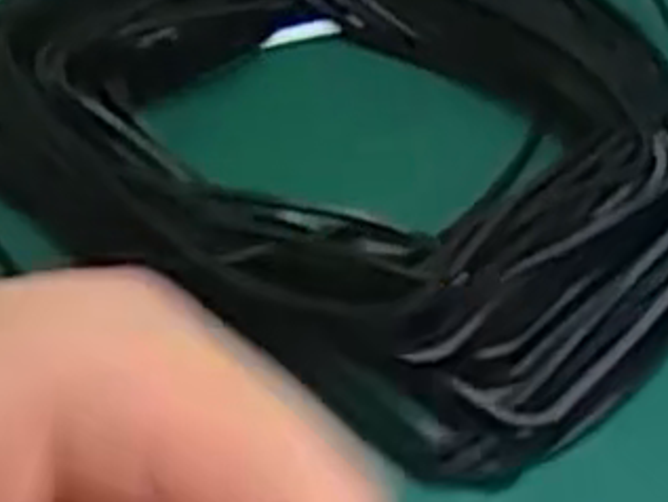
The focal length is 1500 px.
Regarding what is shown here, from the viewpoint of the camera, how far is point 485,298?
1.186ft

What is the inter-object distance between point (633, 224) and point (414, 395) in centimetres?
7.1

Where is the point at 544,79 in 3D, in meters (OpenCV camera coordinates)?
(0.059, -0.048, 0.417)

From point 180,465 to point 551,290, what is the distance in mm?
195

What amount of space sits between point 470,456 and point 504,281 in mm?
43

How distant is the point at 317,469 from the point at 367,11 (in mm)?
268

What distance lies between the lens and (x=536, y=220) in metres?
0.37

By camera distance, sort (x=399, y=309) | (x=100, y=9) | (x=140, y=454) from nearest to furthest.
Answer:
(x=140, y=454)
(x=399, y=309)
(x=100, y=9)

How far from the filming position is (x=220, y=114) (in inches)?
16.67

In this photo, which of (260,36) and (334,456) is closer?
(334,456)

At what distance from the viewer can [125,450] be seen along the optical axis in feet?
0.62

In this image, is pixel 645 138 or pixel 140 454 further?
pixel 645 138

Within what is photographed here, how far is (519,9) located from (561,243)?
80 mm

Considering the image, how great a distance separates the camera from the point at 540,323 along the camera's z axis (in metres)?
0.37

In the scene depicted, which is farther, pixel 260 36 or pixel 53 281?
pixel 260 36

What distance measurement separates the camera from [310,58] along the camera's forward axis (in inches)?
17.21

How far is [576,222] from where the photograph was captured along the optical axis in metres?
0.37

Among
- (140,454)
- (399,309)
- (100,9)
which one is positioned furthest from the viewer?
(100,9)

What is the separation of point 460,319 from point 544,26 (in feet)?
0.33

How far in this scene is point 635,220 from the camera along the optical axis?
14.75 inches

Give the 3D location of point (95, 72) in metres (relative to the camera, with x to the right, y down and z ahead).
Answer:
(-0.066, -0.049, 0.413)

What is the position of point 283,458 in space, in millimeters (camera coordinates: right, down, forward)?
(-6, 26, 187)

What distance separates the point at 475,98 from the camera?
425 millimetres
